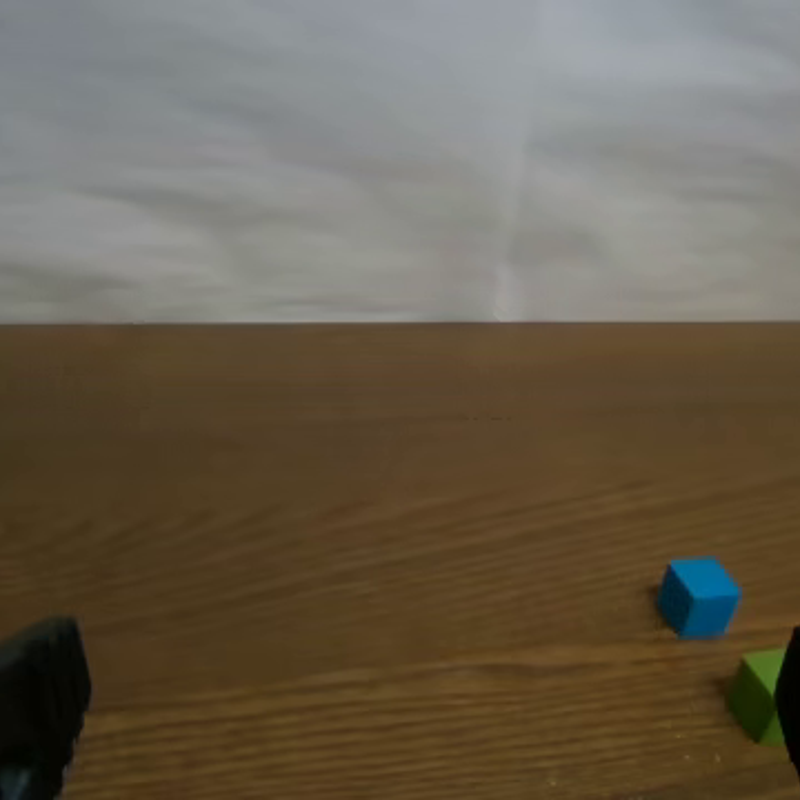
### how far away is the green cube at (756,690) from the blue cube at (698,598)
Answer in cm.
4.9 cm

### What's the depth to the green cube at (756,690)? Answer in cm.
30.9 cm

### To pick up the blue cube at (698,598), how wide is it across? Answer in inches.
1.6 in

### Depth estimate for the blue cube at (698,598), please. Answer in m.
0.347 m

